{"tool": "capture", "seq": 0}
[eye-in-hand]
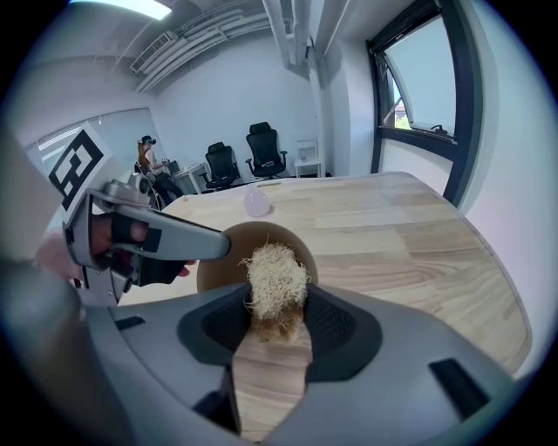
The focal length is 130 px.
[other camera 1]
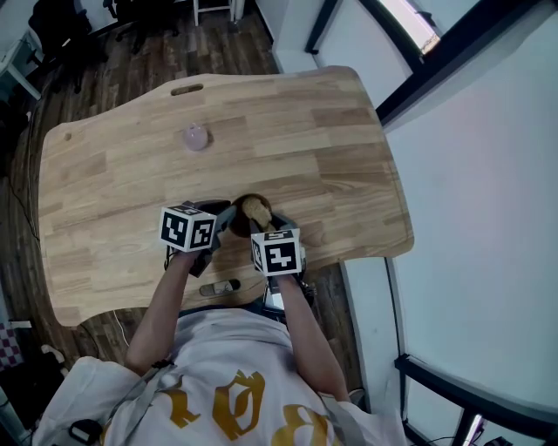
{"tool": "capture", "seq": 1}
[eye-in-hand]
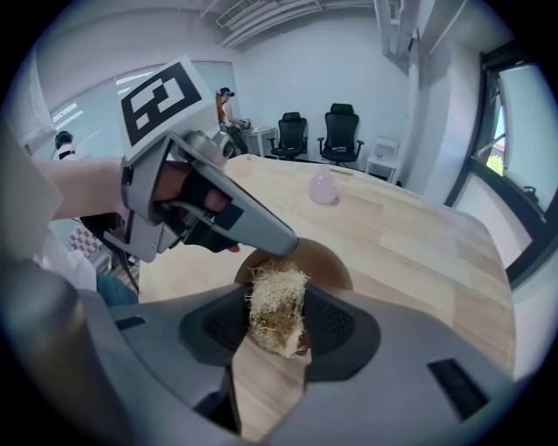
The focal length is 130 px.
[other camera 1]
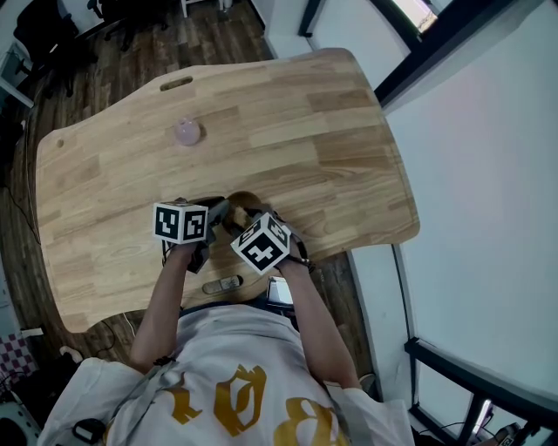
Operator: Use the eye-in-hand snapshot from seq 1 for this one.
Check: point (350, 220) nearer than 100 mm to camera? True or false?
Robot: false
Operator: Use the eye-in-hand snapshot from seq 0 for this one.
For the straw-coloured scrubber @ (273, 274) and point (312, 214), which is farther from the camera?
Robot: point (312, 214)
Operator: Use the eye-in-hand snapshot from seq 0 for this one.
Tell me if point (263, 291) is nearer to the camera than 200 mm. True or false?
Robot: true
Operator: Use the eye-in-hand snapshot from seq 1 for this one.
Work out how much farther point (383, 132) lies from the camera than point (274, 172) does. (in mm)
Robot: 906 mm
